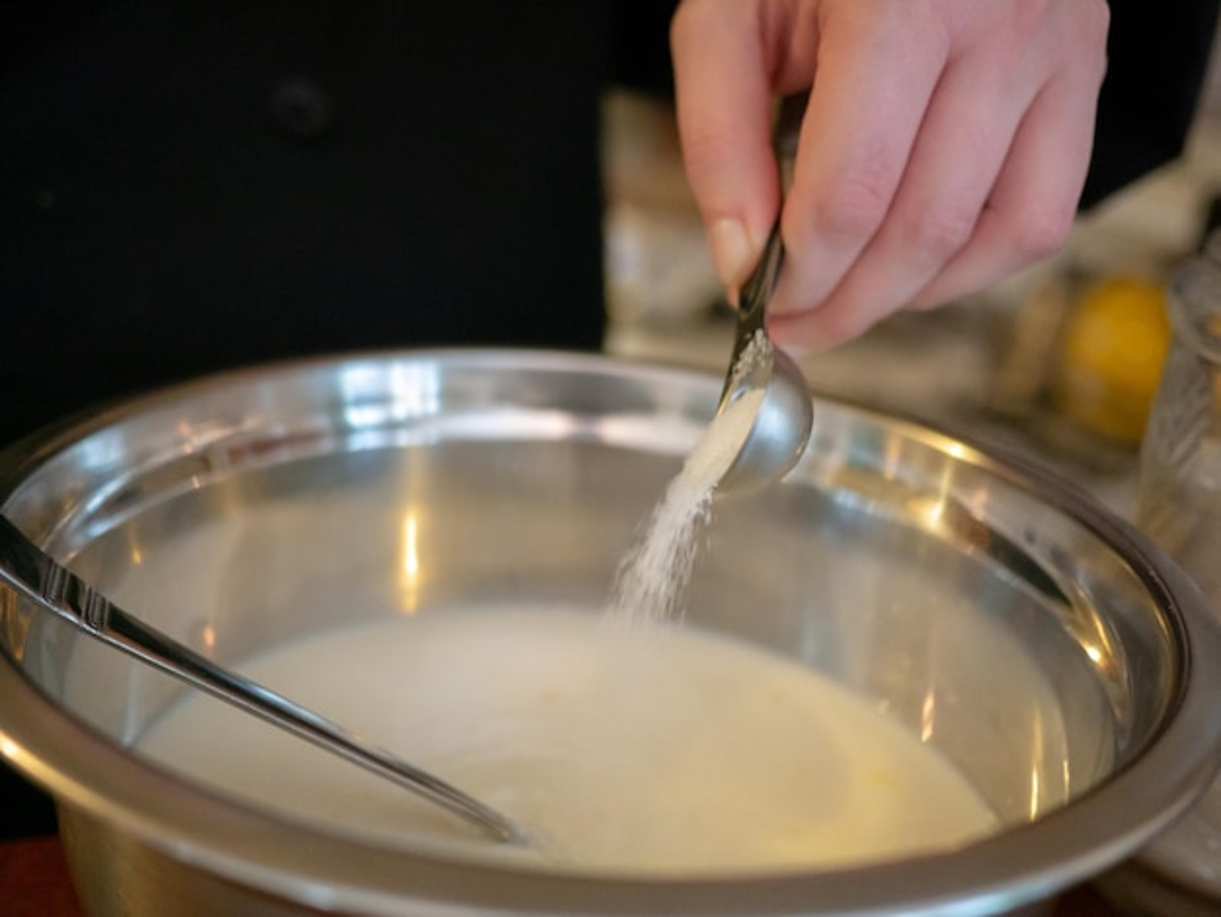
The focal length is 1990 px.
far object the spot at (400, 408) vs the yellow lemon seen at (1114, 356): The yellow lemon seen at (1114, 356)
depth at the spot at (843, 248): 35 centimetres
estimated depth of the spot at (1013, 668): 38 centimetres
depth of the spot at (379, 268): 46 centimetres
